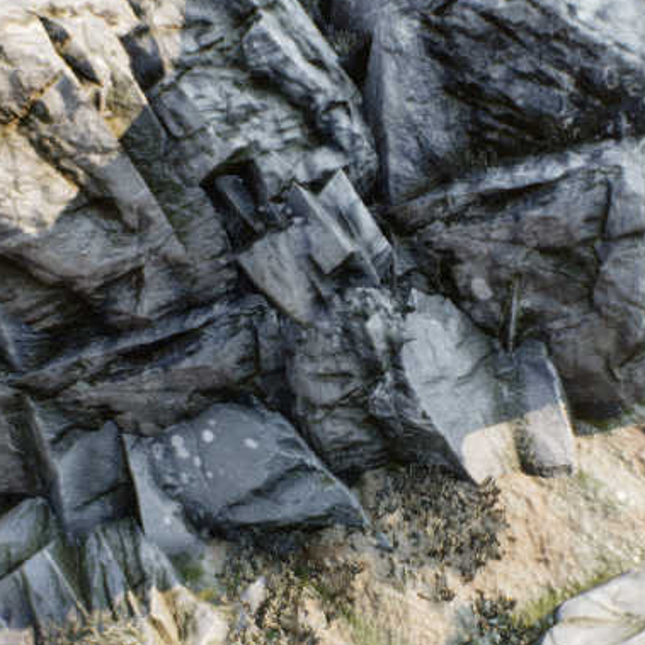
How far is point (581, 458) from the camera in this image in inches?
348

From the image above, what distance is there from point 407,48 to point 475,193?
2488mm

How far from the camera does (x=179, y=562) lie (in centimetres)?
859

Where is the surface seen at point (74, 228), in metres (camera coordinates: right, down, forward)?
(-3.22, -1.18, 7.84)

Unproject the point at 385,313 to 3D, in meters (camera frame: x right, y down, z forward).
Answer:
(1.04, -0.10, 8.65)

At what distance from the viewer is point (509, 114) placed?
9.05 metres

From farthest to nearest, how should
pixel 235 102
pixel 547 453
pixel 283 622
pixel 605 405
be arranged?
pixel 605 405 > pixel 547 453 > pixel 235 102 > pixel 283 622

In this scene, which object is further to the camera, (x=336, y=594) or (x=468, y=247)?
(x=468, y=247)

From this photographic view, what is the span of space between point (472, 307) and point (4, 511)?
8758 millimetres

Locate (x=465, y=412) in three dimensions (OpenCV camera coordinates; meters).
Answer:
(2.42, 1.53, 8.78)

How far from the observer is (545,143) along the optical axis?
357 inches

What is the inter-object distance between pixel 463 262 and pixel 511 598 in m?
5.28

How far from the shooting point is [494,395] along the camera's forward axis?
9.09m

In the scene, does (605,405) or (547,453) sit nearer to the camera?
(547,453)

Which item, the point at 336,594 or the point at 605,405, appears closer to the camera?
the point at 336,594

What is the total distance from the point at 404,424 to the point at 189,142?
5180mm

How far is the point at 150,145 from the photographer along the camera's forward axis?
25.8ft

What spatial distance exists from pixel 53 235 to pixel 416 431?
19.2 feet

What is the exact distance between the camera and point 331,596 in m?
7.77

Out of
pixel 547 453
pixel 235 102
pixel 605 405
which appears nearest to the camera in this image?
pixel 235 102

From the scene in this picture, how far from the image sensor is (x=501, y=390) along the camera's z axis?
9.15 meters

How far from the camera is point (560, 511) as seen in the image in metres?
8.15

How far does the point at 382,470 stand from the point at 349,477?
570 mm
